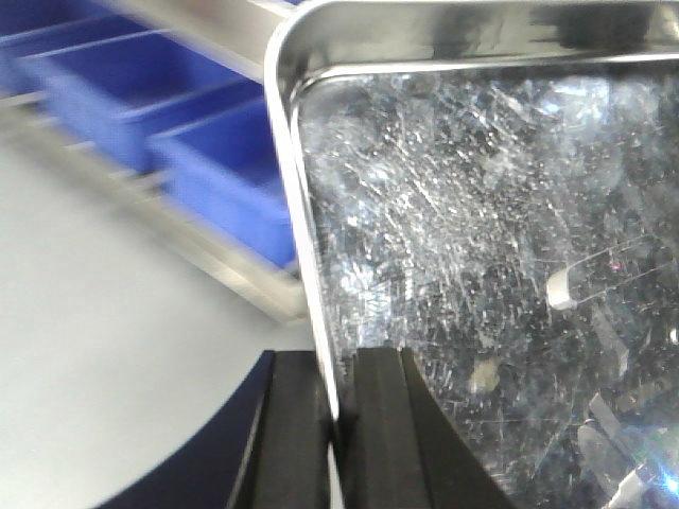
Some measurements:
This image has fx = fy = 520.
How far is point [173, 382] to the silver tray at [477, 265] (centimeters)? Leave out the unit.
117.6
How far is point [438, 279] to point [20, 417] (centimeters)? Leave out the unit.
130.5
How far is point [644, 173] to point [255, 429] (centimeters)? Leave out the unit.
18.2
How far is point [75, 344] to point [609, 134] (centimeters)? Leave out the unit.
129.9
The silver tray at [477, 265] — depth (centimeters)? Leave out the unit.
15.9
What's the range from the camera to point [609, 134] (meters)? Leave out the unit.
0.193
